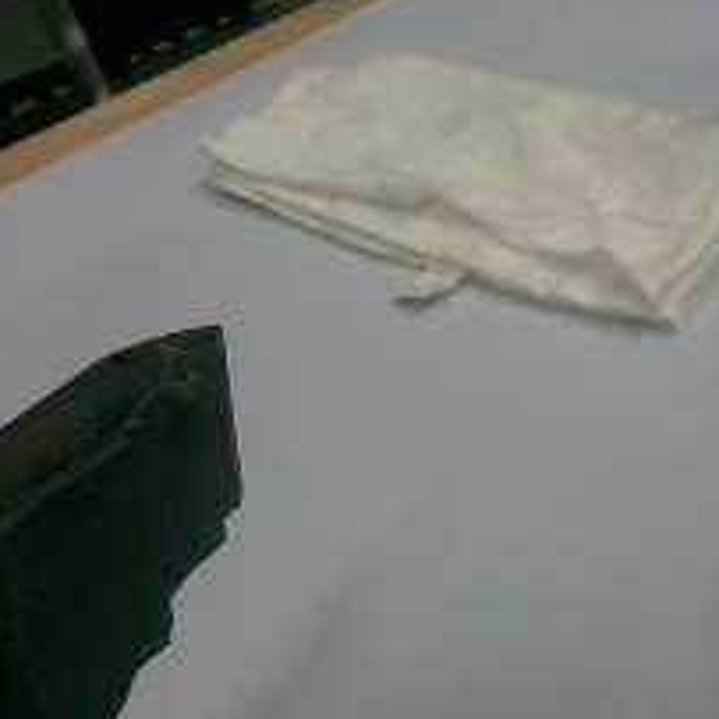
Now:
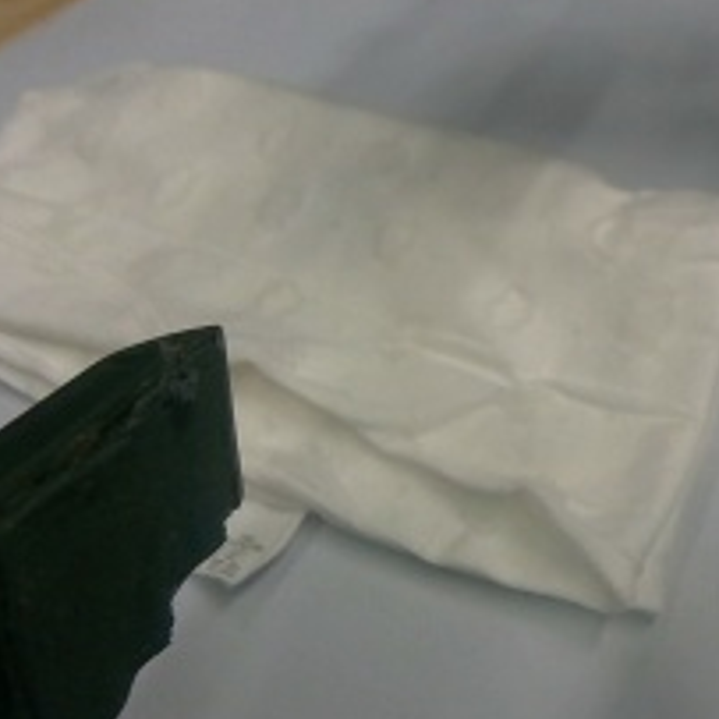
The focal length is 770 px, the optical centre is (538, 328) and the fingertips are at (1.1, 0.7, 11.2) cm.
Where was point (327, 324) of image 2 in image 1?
[483, 184]
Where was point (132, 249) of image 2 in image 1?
[362, 148]
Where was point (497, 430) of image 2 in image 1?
[584, 235]
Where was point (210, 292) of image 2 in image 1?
[411, 167]
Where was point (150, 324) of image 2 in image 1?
[376, 179]
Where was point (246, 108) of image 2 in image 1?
[434, 75]
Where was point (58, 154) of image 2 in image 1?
[315, 99]
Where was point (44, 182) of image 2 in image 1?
[307, 114]
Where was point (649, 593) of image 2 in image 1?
[672, 309]
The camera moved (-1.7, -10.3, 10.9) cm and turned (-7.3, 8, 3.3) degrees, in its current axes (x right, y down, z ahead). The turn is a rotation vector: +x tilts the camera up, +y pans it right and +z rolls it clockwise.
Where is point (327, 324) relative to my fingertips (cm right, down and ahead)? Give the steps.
In image 1: (483, 184)
Lens distortion: small
Without the rotation = (483, 184) rotated by (7.3, -8, -3.3) degrees = (358, 82)
Shift in y = 82 - 324 = -242 px
Pixels from centre = 82 - 328 = -246 px
Depth = (focal length · move down - pixels from centre · move ahead) / shift = (770 · (-10.3) - (-246) · 10.9) / (-242) = (-7931 - (-2681.4)) / (-242) = -5249.6 / (-242) = 21.7 cm
Right of the camera = (x - centre x) · depth / focal length = (327 - 538) · 21.7 / 770 = -5.9 cm
Down from the camera = (y - centre y) · depth / focal length = (324 - 328) · 21.7 / 770 = -0.1 cm
From the fingertips = (right, down, depth) - fingertips = (-5.9, -0.1, 21.7) - (1.1, 0.7, 11.2) = (-7.0, -0.8, 10.5) cm
Between the fingers? no
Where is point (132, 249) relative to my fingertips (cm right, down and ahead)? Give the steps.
In image 1: (362, 148)
Lens distortion: small
Without the rotation = (362, 148) rotated by (7.3, -8, -3.3) degrees = (221, 45)
Shift in y = 45 - 249 = -204 px
Pixels from centre = 45 - 328 = -283 px
Depth = (focal length · move down - pixels from centre · move ahead) / shift = (770 · (-10.3) - (-283) · 10.9) / (-204) = (-7931 - (-3084.7)) / (-204) = -4846.3 / (-204) = 23.8 cm
Right of the camera = (x - centre x) · depth / focal length = (132 - 538) · 23.8 / 770 = -12.5 cm
Down from the camera = (y - centre y) · depth / focal length = (249 - 328) · 23.8 / 770 = -2.4 cm
From the fingertips = (right, down, depth) - fingertips = (-12.5, -2.4, 23.8) - (1.1, 0.7, 11.2) = (-13.6, -3.1, 12.6) cm
Between the fingers? no
